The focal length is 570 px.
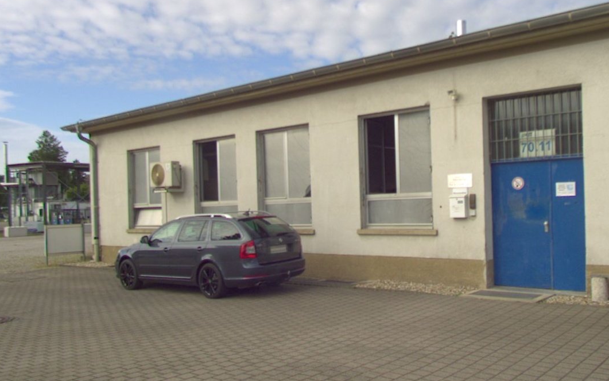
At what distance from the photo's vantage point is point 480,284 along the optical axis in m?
9.76

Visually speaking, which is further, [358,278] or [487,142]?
[358,278]

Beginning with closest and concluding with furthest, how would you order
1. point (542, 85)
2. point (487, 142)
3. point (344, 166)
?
point (542, 85) < point (487, 142) < point (344, 166)

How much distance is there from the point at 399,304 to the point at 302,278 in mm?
1974

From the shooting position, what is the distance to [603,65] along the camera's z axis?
8.52 meters

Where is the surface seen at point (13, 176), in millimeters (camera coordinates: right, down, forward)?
(-30923, -1486, 61926)

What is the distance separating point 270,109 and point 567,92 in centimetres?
638

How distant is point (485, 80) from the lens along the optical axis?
9.73 m

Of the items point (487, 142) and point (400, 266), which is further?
point (400, 266)

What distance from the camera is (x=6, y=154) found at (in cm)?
6316

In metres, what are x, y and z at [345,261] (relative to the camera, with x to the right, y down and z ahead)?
(0.84, 1.42, 11.66)

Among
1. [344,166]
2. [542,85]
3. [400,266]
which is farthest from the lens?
[344,166]

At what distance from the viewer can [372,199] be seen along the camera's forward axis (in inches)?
457

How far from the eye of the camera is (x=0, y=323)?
969cm

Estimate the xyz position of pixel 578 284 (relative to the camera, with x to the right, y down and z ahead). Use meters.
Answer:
(4.37, 1.45, 8.99)

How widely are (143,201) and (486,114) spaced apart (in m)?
10.4

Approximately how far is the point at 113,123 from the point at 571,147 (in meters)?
12.2

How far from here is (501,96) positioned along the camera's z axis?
31.3ft

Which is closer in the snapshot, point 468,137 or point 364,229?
point 468,137

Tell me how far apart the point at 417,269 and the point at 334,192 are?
2364 millimetres

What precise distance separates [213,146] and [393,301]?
6898 millimetres

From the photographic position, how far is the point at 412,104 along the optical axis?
10.6 meters

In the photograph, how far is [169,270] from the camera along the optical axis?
428 inches
